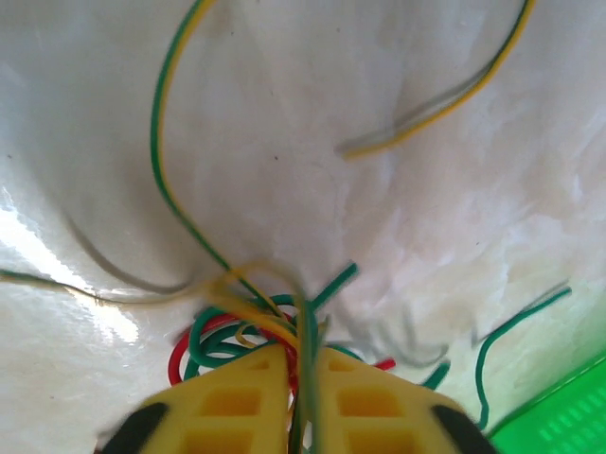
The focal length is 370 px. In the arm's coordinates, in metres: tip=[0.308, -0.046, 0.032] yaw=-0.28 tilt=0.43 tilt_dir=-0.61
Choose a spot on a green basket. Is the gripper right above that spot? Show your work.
Green basket: pixel (562, 421)
Where the gripper would land: (282, 331)
Gap right in the picture ~ 0.172 m
Gap up in the picture ~ -0.139 m
Picture right, in the arm's axes = (cos(yaw), sin(yaw)) = (cos(-0.28), sin(-0.28)) = (0.961, -0.276)
Picture up, in the arm's axes = (-sin(yaw), cos(yaw)) = (0.276, 0.961)
Move = gap right * picture right + gap up * picture up = 0.172 * (0.961, -0.276) + (-0.139) * (0.276, 0.961) = (0.127, -0.181) m
Goal = tip + move = (0.308, -0.046) + (0.127, -0.181) = (0.435, -0.227) m
Distance to move = sqrt(0.127**2 + (-0.181)**2) = 0.221 m
Lined up (within 0.02 m)? 0.221 >= 0.02, so no
